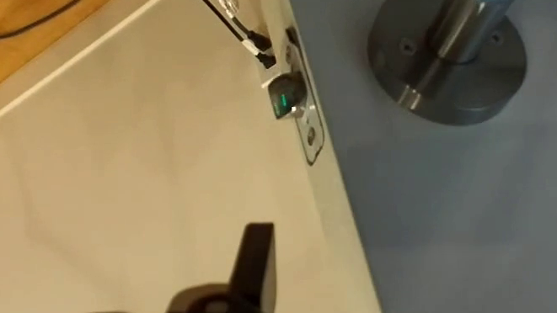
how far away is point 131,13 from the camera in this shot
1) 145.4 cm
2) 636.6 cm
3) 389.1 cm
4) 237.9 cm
1
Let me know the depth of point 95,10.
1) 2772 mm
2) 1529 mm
2
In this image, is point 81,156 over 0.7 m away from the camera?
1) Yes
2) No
1
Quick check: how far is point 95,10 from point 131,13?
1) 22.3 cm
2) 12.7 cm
2
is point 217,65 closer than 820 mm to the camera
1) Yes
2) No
2
